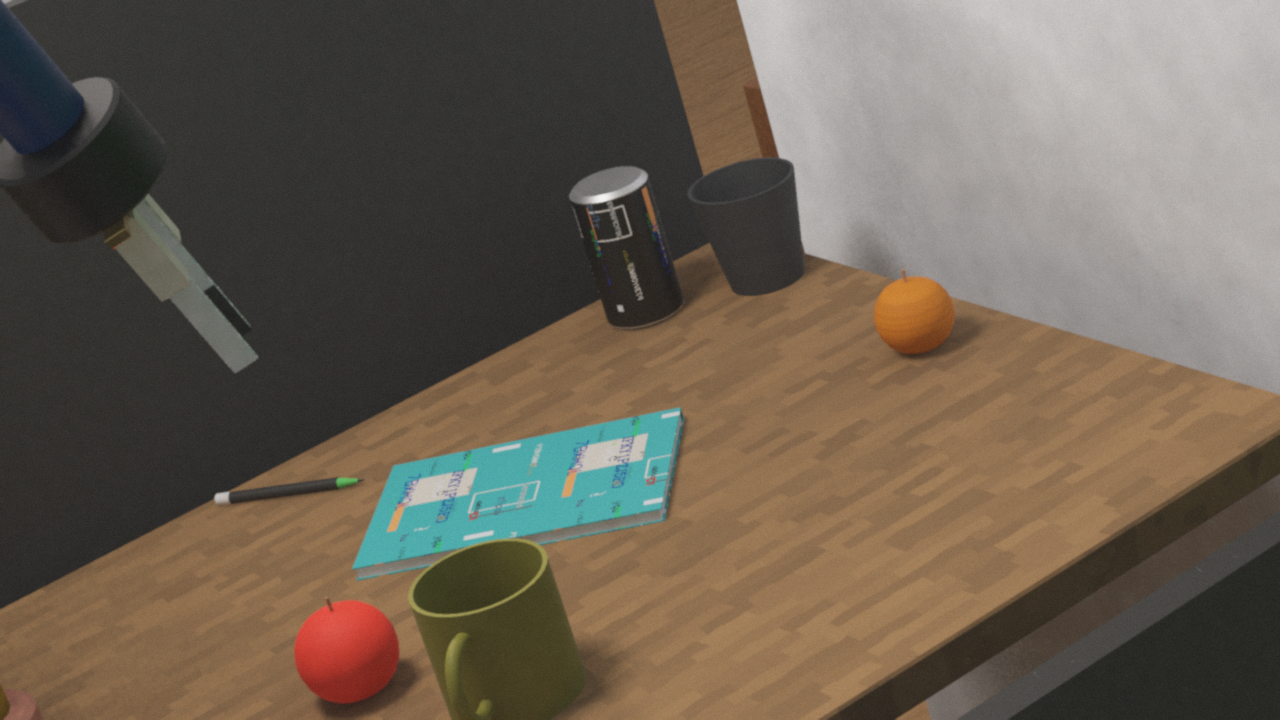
- the book at (524, 492) vs the mug at (502, 639) depth delta: 0.30 m.
- Distance (the mug at (502, 639), the cup at (752, 223)): 0.60 m.
- the pen at (284, 490) depth: 1.96 m.
- the point at (325, 540) distance to camera: 1.88 m.
